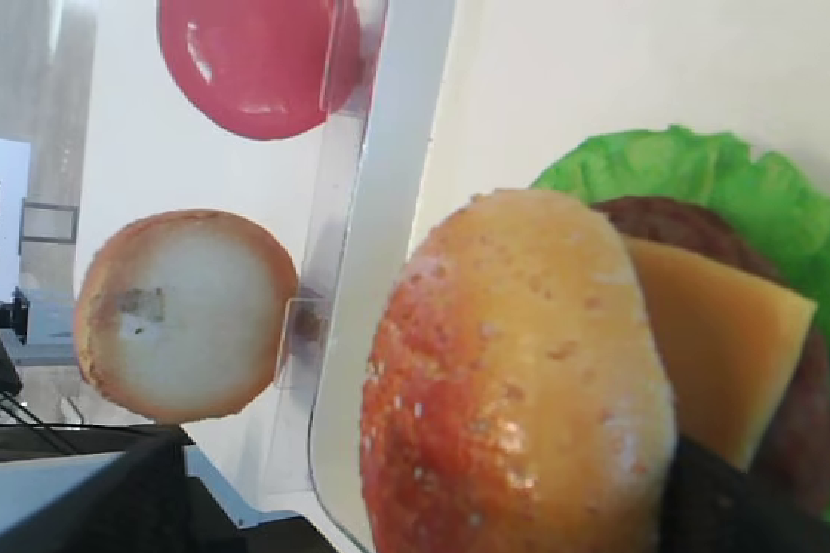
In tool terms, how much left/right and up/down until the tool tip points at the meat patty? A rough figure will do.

right 67 mm and up 1 mm

